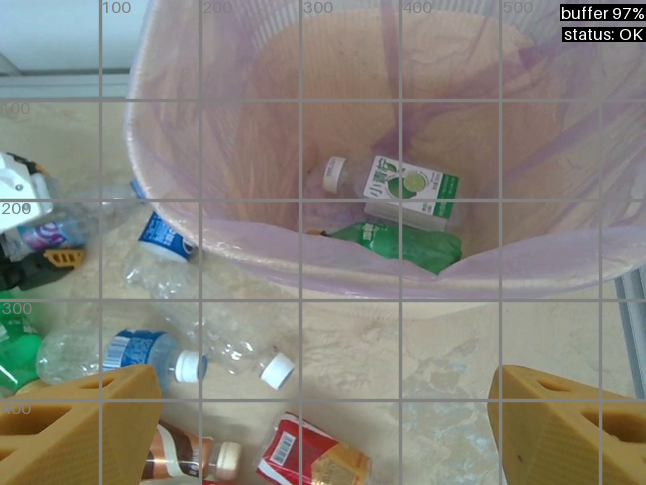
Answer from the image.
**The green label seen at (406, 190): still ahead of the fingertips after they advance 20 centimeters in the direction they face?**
Yep

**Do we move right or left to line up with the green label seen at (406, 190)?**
Right

